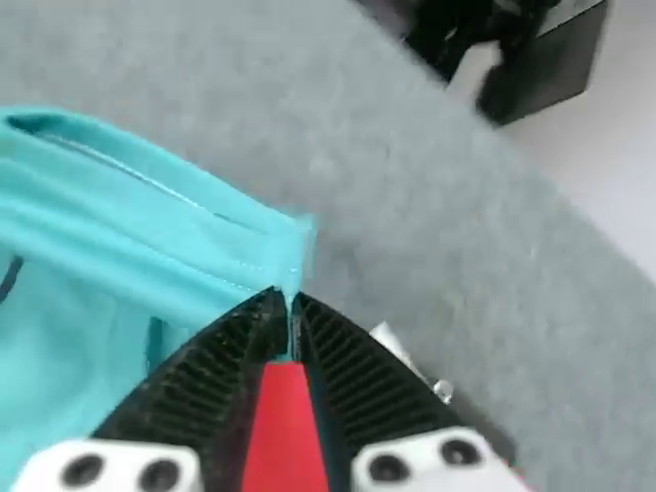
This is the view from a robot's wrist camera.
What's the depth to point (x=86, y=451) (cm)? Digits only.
7.5
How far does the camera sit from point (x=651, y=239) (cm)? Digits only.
59.4
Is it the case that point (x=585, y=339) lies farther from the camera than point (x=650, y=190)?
No.
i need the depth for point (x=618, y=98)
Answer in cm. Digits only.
73.7
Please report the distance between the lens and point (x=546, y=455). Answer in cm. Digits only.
31.7
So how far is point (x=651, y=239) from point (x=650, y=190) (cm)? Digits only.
7.3
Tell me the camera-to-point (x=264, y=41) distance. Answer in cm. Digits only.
27.6
